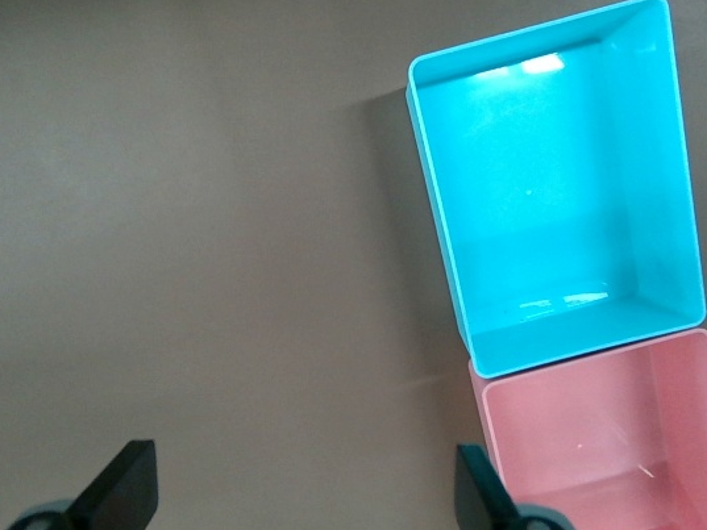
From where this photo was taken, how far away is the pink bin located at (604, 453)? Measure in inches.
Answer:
Approximately 25.4 inches
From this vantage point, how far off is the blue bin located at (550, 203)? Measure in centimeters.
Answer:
Approximately 58.8 centimeters
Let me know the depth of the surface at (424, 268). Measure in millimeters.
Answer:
Approximately 598 millimeters
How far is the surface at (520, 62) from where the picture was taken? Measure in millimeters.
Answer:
Approximately 560 millimeters
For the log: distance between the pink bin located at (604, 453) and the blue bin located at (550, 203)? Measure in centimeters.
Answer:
Approximately 32.9 centimeters
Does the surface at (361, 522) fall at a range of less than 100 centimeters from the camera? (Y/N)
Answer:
Y
